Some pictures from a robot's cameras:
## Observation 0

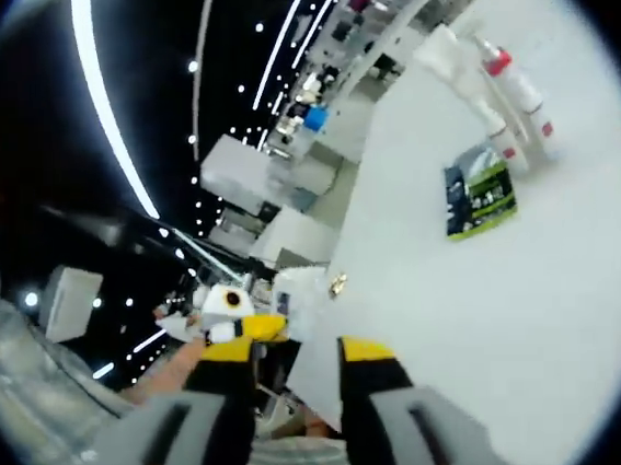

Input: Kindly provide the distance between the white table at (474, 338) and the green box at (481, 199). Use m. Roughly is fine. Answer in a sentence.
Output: Measured point to point, the white table at (474, 338) and the green box at (481, 199) are 0.2 meters apart.
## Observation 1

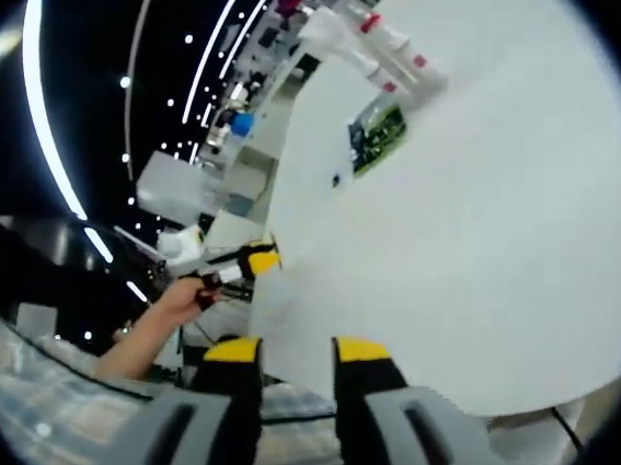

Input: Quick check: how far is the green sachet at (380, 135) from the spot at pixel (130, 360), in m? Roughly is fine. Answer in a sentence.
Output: A straight line from the green sachet at (380, 135) to the spot at pixel (130, 360) would be 0.5 meters long.
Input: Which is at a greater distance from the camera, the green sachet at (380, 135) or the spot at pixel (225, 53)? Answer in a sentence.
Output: Of the two, the green sachet at (380, 135) and the spot at pixel (225, 53), the farther is the spot at pixel (225, 53).
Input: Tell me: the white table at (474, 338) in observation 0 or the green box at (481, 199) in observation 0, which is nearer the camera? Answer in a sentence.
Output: Comparing the white table at (474, 338) in observation 0 with the green box at (481, 199) in observation 0, the nearer to the camera is the white table.
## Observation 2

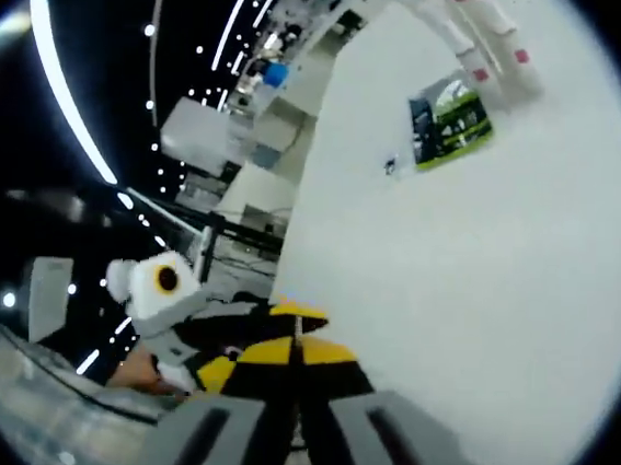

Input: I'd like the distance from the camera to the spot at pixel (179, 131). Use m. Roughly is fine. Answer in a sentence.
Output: The spot at pixel (179, 131) has a depth from the camera of 3.5 meters.
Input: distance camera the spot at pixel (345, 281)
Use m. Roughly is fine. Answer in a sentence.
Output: The distance from the camera to the spot at pixel (345, 281) is 0.3 meters.
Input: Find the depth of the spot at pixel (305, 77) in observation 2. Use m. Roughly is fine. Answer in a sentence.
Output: The image puts the spot at pixel (305, 77) in observation 2 at a depth of 2.2 meters.
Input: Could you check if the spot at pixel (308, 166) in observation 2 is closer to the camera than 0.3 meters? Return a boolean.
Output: false
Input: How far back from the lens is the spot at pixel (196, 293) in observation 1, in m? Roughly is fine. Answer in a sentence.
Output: Measured from the camera, the spot at pixel (196, 293) in observation 1 is 0.3 meters away.
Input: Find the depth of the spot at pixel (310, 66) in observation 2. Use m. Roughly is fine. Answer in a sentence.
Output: By my estimate, the spot at pixel (310, 66) in observation 2 is 2.0 meters from the camera.
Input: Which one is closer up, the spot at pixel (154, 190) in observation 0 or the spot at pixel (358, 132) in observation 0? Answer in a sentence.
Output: In the depth comparison of the spot at pixel (154, 190) in observation 0 and the spot at pixel (358, 132) in observation 0, the closer one is the spot at pixel (358, 132) in observation 0.
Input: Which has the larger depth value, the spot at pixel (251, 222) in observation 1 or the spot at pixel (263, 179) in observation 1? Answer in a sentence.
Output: Between the spot at pixel (251, 222) in observation 1 and the spot at pixel (263, 179) in observation 1, the more distant from the lens is the spot at pixel (263, 179) in observation 1.
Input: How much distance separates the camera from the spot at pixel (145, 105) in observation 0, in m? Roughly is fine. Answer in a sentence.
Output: The spot at pixel (145, 105) in observation 0 lies at roughly 1.9 meters from the camera.
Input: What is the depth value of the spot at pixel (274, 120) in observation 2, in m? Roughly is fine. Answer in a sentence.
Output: Seen from the camera, the spot at pixel (274, 120) in observation 2 lies at a depth of 3.2 meters.
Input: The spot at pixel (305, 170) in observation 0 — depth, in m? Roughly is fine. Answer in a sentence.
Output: The range from the camera to the spot at pixel (305, 170) in observation 0 is 3.6 meters.
